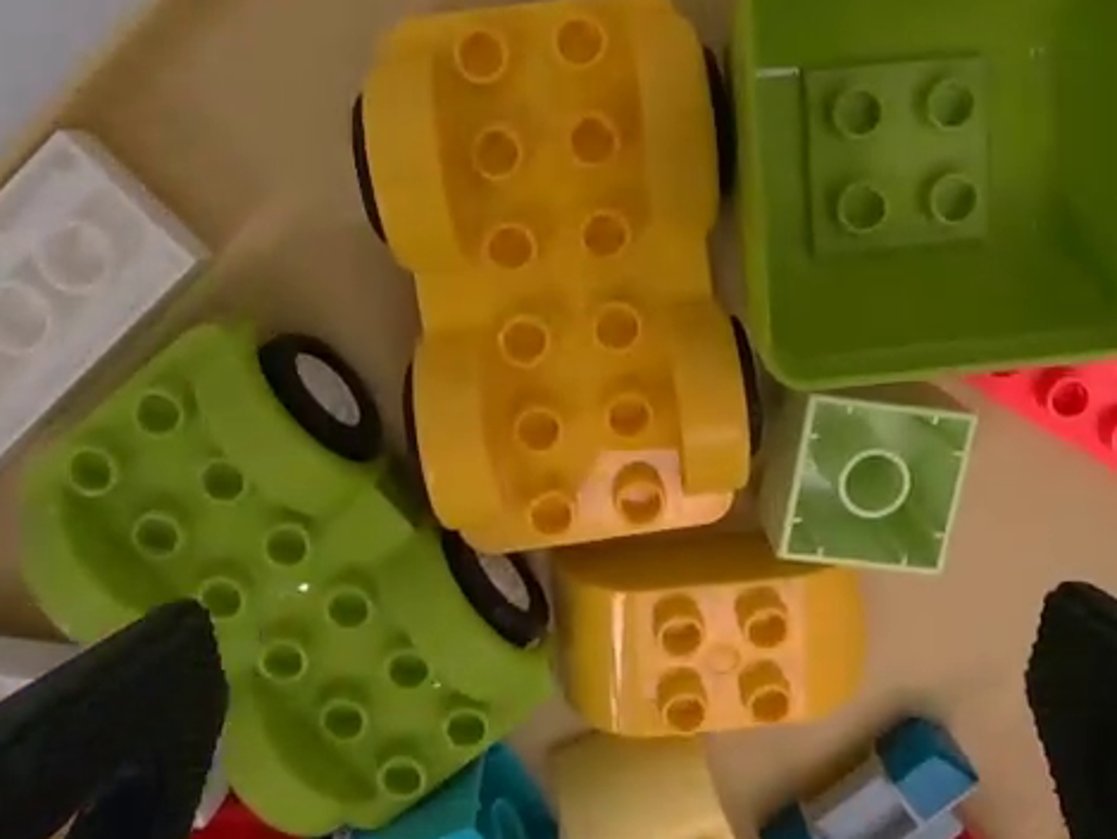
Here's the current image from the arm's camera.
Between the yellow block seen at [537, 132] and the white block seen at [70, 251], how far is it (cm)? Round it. 9
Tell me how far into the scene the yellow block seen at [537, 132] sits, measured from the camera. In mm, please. 158
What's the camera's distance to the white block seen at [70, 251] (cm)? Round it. 17
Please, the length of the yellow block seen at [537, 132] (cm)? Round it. 9
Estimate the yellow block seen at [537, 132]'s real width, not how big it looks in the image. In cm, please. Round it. 5
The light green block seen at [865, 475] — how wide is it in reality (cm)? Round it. 4
